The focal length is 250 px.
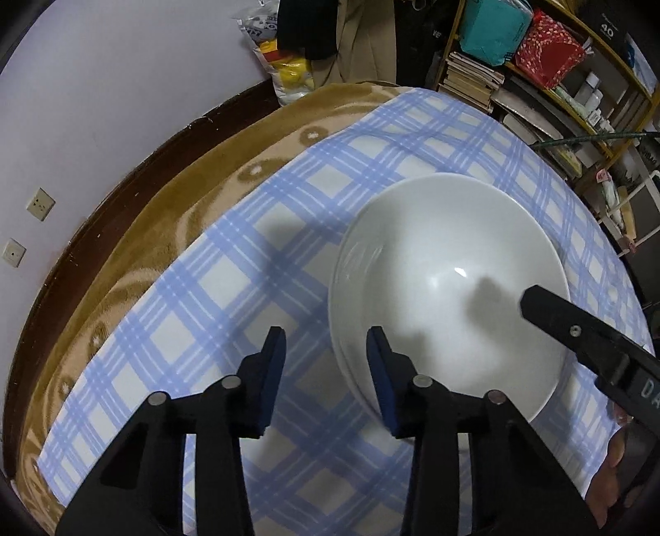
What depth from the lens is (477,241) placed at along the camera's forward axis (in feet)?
0.450

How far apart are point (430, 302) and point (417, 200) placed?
65 millimetres

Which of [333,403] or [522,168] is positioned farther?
[522,168]

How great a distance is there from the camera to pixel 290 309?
0.155 meters

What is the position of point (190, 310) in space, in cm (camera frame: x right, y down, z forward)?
(-9.4, 2.9, 15.6)

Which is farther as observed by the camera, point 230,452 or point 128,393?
point 128,393

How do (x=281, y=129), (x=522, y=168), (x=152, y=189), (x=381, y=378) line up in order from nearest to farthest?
(x=381, y=378) → (x=522, y=168) → (x=281, y=129) → (x=152, y=189)

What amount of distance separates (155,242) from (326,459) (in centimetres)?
21.5

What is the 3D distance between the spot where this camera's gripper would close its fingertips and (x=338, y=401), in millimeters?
43

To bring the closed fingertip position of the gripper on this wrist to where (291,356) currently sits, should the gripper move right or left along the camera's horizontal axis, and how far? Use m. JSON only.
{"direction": "left", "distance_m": 0.021}

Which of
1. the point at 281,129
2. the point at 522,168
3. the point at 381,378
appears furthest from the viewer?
the point at 281,129

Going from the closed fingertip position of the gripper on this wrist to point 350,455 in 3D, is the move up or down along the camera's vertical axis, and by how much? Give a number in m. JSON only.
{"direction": "down", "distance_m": 0.076}

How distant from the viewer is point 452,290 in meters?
0.150

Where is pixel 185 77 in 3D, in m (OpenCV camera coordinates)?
(-0.449, -0.608, 0.545)

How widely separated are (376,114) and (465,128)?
109mm

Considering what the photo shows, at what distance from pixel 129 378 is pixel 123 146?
0.811 meters

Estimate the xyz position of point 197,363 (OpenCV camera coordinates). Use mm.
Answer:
(-84, 61, 142)

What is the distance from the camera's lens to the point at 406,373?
0.080m

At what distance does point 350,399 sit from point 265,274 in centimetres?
9.6

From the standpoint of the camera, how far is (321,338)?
0.147 meters

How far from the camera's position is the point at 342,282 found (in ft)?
0.348

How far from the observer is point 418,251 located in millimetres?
141

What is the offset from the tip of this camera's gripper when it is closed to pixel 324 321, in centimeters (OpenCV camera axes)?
(-0.1, -0.3, 2.1)

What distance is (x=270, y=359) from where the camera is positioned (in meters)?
0.090

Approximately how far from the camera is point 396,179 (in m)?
0.192

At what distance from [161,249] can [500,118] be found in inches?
39.64

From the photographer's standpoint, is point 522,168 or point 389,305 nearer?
point 389,305
